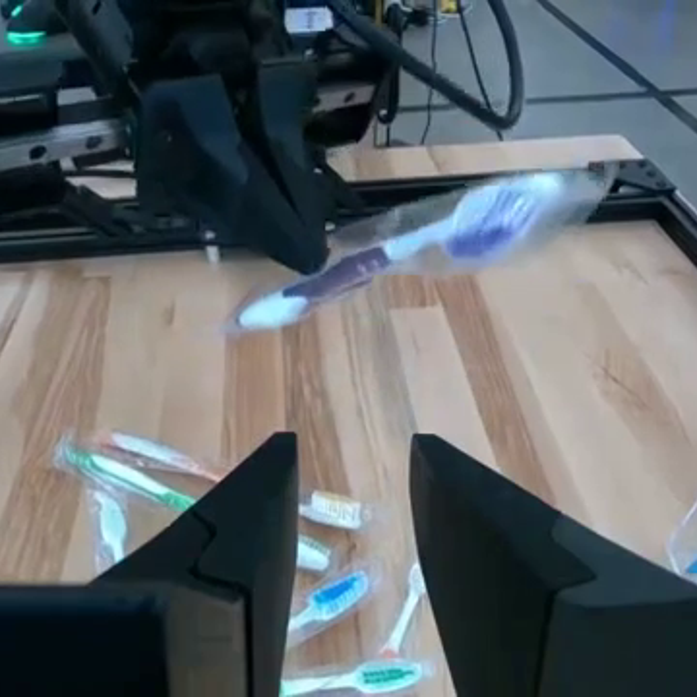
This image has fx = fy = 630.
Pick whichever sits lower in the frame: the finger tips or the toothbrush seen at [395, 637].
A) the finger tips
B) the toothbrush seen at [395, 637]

B) the toothbrush seen at [395, 637]

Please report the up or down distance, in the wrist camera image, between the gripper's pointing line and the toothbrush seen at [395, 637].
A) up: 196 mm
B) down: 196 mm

B) down: 196 mm

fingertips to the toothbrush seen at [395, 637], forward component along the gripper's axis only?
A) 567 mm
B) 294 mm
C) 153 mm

C) 153 mm

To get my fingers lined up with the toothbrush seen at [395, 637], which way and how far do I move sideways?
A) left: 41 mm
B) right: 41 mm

B) right: 41 mm

